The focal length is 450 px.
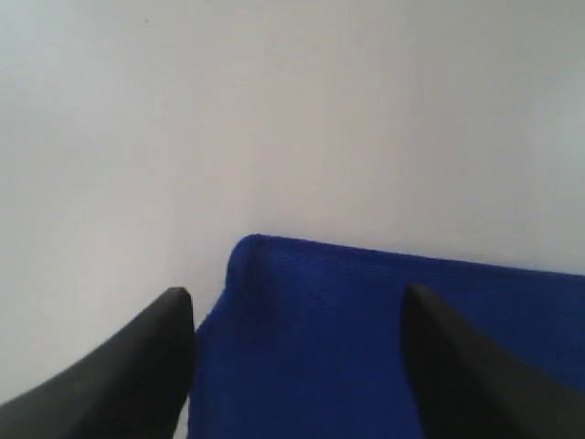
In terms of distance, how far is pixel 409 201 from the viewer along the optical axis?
187 mm

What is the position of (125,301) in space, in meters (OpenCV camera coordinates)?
(-0.063, 0.039, 0.172)

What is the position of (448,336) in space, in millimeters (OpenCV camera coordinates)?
(31, 27, 90)

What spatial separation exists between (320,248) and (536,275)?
85mm

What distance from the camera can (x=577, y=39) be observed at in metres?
0.204

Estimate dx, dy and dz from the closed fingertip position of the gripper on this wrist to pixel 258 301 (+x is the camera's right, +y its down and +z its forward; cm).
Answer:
(-1.4, 0.7, 5.2)

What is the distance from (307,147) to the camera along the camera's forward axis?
0.188m

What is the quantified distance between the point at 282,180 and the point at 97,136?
7.7 cm

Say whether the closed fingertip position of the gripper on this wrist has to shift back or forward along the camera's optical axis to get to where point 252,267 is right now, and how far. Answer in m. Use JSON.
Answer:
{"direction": "forward", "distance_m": 0.053}

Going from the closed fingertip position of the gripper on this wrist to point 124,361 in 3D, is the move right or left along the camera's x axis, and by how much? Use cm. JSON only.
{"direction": "left", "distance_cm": 3.1}

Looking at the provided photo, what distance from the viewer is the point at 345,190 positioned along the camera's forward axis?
0.186 meters

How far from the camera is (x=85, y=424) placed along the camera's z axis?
61mm

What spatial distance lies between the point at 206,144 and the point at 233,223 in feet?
0.115

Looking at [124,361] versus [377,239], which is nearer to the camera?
[124,361]

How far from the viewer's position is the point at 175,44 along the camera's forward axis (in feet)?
0.633

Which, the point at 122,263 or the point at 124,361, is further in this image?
the point at 122,263

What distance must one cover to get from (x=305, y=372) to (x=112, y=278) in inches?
3.20

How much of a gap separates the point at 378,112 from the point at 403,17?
0.046 metres

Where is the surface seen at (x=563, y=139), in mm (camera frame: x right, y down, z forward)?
(117, -26, 196)

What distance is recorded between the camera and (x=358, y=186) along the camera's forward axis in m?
0.187

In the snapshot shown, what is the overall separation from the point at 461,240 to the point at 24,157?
0.584 ft

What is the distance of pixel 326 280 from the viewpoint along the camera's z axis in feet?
0.572

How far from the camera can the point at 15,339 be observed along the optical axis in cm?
16.7

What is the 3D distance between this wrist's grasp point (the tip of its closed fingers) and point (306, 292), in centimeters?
5.4

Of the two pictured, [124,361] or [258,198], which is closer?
[124,361]
